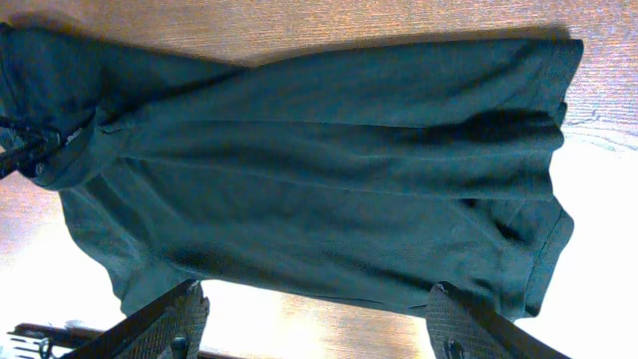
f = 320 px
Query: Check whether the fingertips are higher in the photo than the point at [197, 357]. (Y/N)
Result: Y.
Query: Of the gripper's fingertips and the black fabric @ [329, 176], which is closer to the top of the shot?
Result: The black fabric @ [329, 176].
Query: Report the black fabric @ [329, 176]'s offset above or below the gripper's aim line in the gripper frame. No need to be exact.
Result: Down 0.06 meters.
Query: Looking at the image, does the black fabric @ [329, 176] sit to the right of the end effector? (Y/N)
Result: Y.
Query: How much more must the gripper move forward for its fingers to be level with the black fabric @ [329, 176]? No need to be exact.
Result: 0.22 meters.
